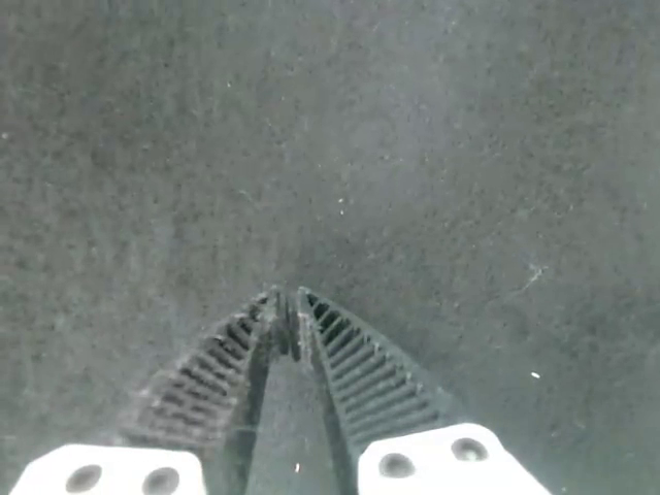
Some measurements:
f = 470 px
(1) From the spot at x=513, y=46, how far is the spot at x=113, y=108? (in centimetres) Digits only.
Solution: 10.4
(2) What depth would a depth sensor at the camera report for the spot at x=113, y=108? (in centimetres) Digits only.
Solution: 11.7
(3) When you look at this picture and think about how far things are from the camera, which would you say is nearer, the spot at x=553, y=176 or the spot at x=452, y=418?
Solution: spot at x=452, y=418
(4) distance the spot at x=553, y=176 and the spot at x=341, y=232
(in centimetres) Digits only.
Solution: 6.1
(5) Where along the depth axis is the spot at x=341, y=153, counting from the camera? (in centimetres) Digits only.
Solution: 12.4
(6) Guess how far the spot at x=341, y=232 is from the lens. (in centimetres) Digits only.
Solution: 12.6
